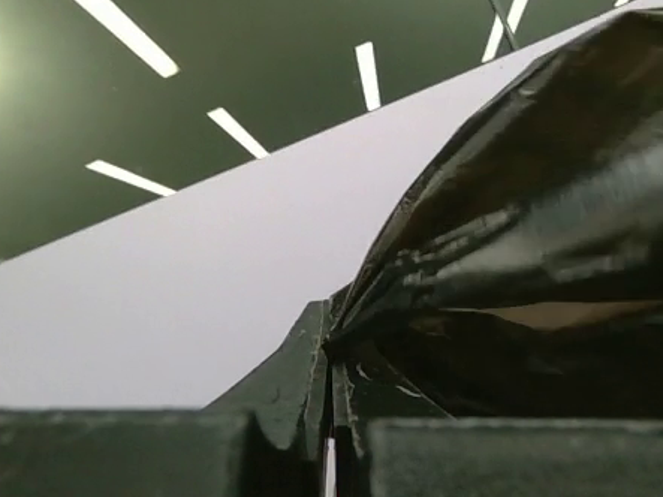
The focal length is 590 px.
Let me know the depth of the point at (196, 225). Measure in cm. 68.1
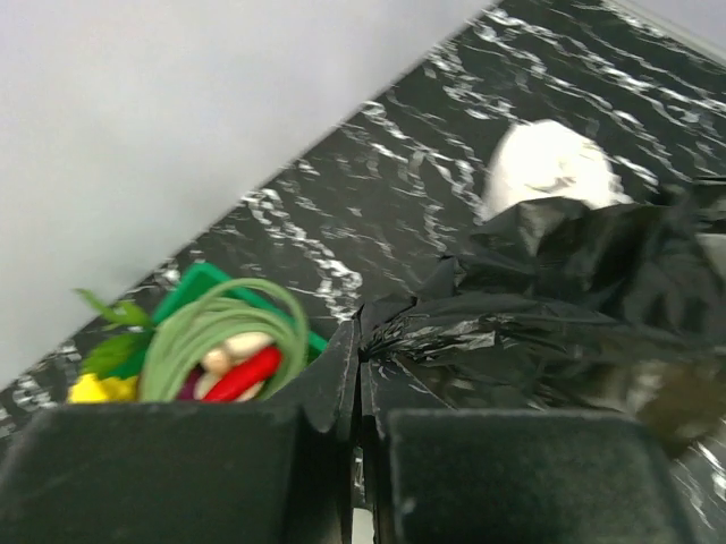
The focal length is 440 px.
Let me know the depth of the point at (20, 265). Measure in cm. 47.9
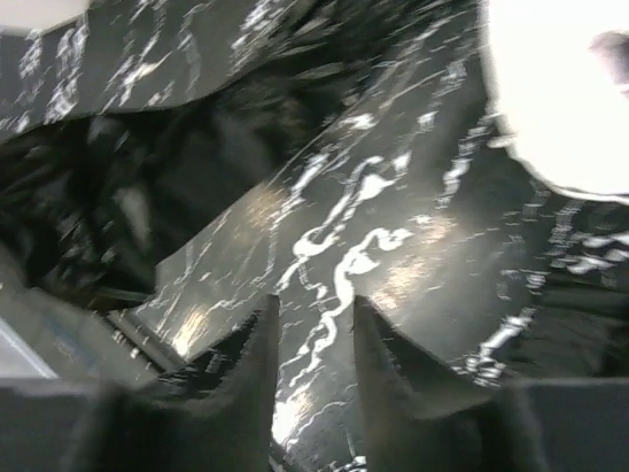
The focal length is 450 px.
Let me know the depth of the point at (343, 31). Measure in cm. 32.6
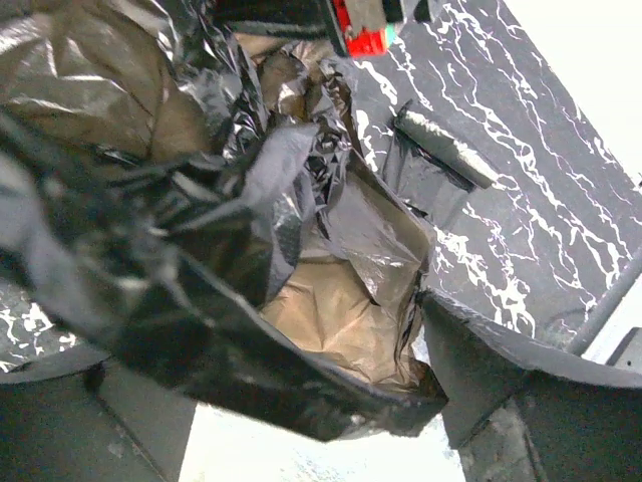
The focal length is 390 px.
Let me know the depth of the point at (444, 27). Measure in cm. 43.4
